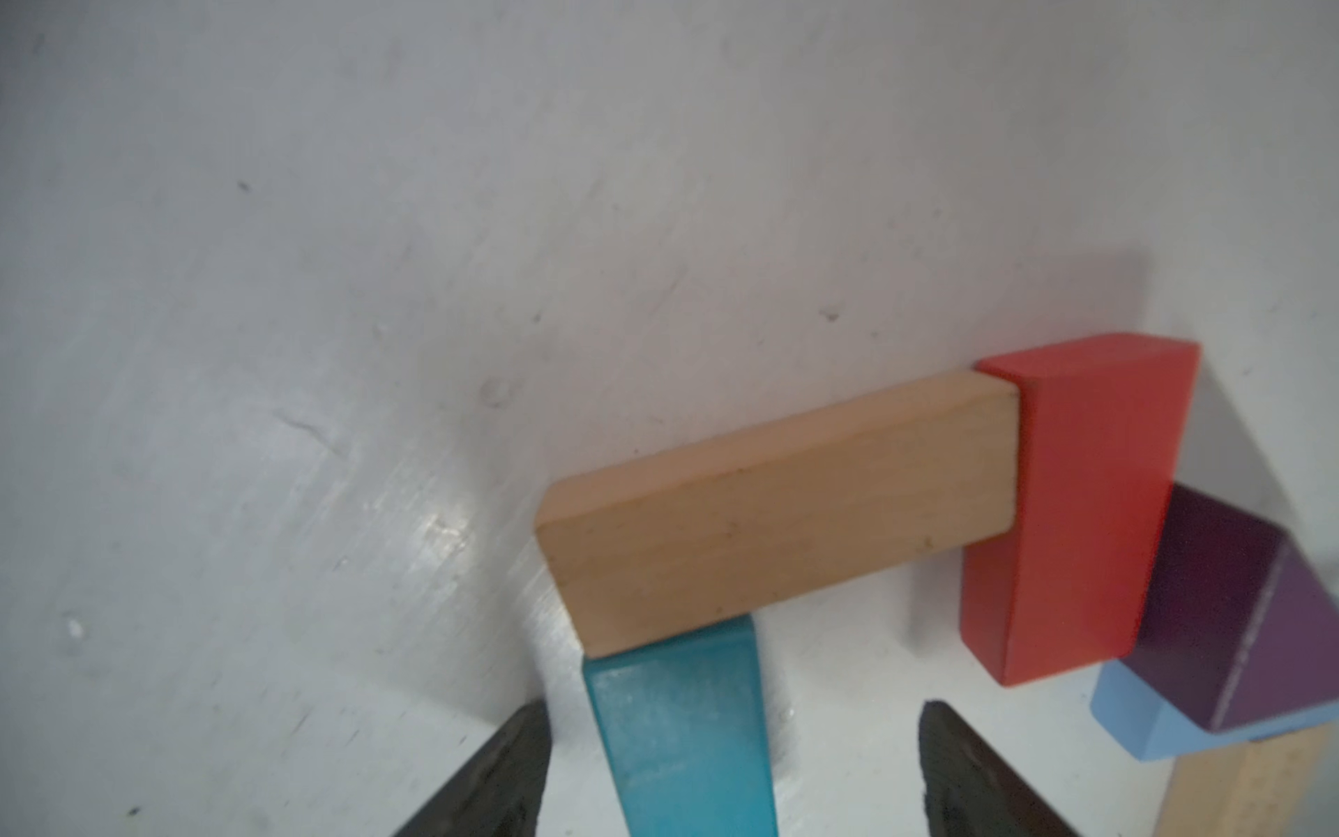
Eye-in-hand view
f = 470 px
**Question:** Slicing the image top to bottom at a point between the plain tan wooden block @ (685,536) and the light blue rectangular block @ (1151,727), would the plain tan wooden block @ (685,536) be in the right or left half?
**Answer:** Left

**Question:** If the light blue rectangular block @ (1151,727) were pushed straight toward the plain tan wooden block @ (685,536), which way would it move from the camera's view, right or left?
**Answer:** Left

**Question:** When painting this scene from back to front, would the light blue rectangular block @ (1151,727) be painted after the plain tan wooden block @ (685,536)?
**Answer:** No

